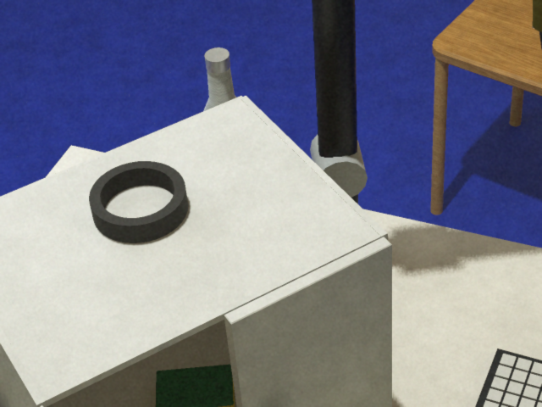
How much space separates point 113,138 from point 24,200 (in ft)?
5.815

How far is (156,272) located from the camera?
45.17 inches

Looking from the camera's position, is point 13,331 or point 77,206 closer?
point 13,331

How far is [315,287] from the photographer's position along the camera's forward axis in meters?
1.128

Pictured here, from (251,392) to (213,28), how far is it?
2279 millimetres

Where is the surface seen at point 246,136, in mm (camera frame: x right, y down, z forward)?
(-27, -74, 1294)

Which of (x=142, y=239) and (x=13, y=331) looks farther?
(x=142, y=239)

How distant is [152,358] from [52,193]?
0.311 m

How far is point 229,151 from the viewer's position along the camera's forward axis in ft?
4.188

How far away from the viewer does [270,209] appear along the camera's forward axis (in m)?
1.204

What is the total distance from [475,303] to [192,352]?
1.201 feet

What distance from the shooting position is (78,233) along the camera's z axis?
1.196 metres

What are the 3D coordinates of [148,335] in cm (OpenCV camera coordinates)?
(-11.3, 12.1, 108.8)

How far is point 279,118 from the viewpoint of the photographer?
3.014 meters

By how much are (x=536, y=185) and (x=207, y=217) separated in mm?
1704

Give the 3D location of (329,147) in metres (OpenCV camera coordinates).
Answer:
(0.070, -0.068, 1.431)

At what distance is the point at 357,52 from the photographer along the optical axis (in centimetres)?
320.5

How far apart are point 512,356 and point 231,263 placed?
0.444 m

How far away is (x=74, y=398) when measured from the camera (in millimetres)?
1427

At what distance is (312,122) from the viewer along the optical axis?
2.992 metres

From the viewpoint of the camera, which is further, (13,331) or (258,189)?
(258,189)
